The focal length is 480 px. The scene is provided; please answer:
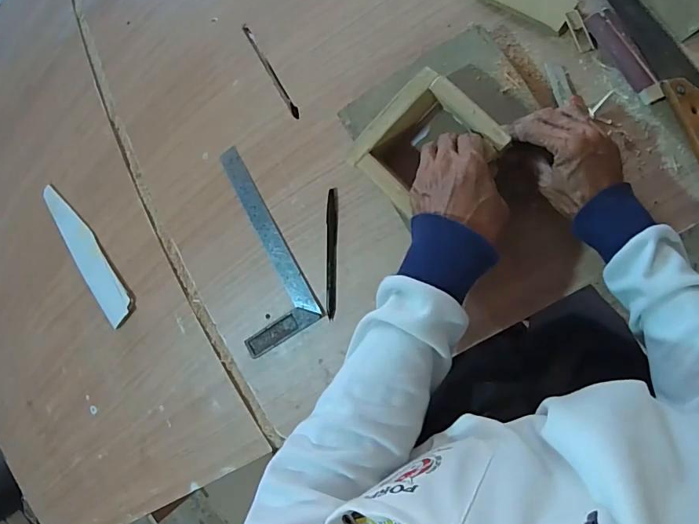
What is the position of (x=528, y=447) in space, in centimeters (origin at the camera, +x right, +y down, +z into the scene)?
(11.7, 12.1, 28.5)

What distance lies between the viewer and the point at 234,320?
62.5 cm

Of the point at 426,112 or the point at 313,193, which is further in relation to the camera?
the point at 313,193

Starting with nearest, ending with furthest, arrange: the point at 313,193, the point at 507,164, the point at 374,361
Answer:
the point at 374,361 < the point at 507,164 < the point at 313,193

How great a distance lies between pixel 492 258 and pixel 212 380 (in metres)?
0.445

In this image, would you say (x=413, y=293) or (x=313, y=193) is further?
(x=313, y=193)

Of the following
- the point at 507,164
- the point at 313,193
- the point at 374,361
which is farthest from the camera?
the point at 313,193

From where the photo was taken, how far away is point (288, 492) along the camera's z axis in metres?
0.319

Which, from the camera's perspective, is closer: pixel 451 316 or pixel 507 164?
pixel 451 316

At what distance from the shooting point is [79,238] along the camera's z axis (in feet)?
2.366

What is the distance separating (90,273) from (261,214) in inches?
13.39

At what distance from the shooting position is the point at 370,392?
0.347 meters

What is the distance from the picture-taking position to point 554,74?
1.563 ft

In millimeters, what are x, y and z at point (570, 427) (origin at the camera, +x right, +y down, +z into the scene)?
(133, 98, 258)

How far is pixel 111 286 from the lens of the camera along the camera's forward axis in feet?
2.266

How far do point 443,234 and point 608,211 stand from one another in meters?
0.142

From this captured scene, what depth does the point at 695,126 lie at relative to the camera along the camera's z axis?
39.7cm

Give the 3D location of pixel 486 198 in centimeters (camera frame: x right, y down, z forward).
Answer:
(10.7, -5.3, 37.4)

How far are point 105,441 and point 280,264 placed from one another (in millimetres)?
481

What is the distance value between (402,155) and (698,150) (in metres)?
0.316

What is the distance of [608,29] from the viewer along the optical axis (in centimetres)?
42.9

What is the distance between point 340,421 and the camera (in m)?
0.340

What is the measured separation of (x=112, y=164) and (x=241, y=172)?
0.837ft
